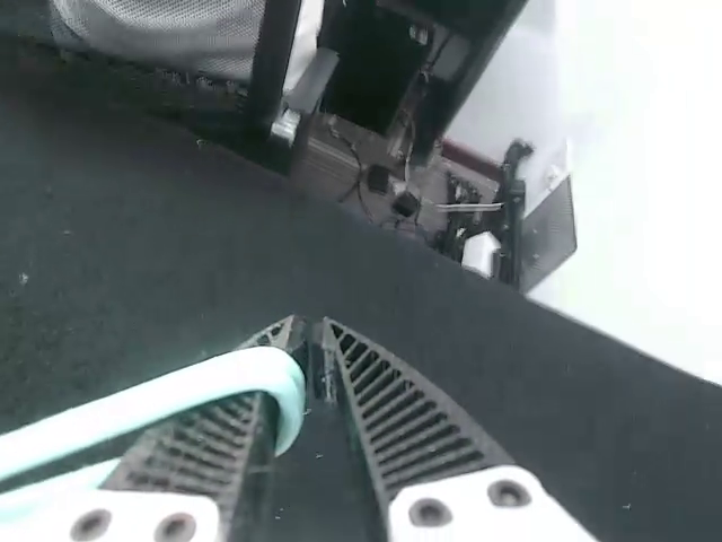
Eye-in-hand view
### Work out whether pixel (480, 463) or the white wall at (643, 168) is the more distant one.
the white wall at (643, 168)

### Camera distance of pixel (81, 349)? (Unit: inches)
12.6 inches

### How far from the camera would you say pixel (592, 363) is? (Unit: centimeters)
45.1 centimeters

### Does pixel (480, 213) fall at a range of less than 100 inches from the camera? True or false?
true

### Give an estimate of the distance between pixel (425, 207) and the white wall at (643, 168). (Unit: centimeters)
58.2 centimeters

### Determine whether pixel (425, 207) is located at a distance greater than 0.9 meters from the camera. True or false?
true

